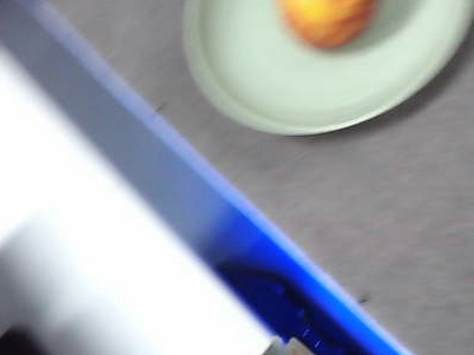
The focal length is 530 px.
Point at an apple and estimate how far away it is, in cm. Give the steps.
Pixel: (329, 7)
Endpoints: (283, 10), (374, 10)
Size in pixels = 374 - 283 = 91 px
Physical size ≈ 5.9 cm
Depth = focal length × physical size / size in pixels = 530 × 5.9 / 91 = 34.4 cm
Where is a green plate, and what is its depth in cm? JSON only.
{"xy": [280, 85], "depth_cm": 39.2}
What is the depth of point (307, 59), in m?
0.393
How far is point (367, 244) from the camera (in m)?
0.356
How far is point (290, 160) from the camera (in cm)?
38.2
